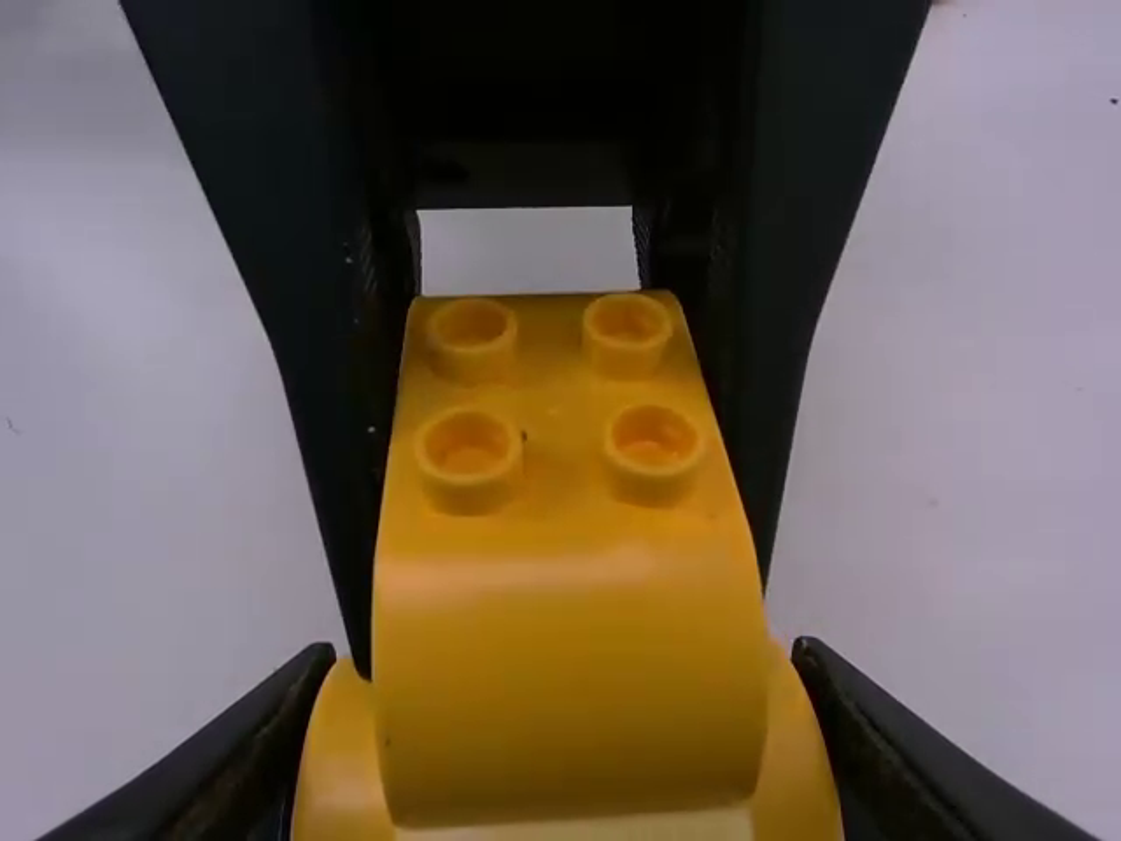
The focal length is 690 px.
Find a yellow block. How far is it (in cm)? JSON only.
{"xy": [570, 631], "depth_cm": 5.9}
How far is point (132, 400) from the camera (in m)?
0.150
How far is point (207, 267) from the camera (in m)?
0.184
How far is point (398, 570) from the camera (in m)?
0.060
